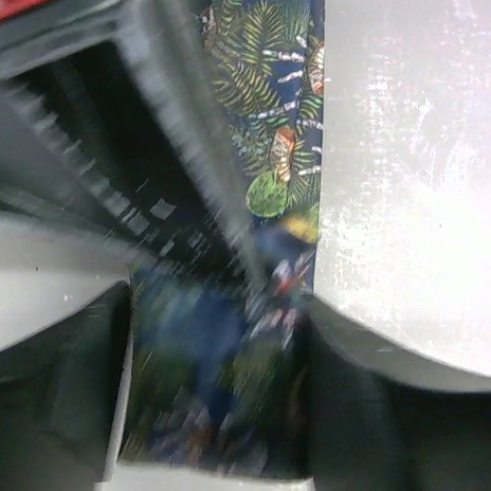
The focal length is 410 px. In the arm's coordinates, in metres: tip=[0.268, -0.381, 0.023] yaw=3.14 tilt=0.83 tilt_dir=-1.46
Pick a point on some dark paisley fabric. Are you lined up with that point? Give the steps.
Dark paisley fabric: at (216, 401)
Spot straight below the gripper: (207, 290)
Error right in the image ≈ 0.007 m
Error up in the image ≈ -0.025 m
Image right, in the arm's axes = (cos(yaw), sin(yaw)) = (cos(3.14), sin(3.14)) = (-1.000, 0.002)
Image up, in the arm's axes = (-sin(yaw), cos(yaw)) = (-0.002, -1.000)
Move = error right × image right + error up × image up = 0.007 × (-1.000, 0.002) + (-0.025) × (-0.002, -1.000) = (-0.007, 0.025) m
Goal = tip + move = (0.268, -0.381) + (-0.007, 0.025) = (0.261, -0.356) m
Distance to move = √((-0.007)² + 0.025²) = 0.026 m
Lined up (within 0.02 m)? 0.026 ≥ 0.02, so no
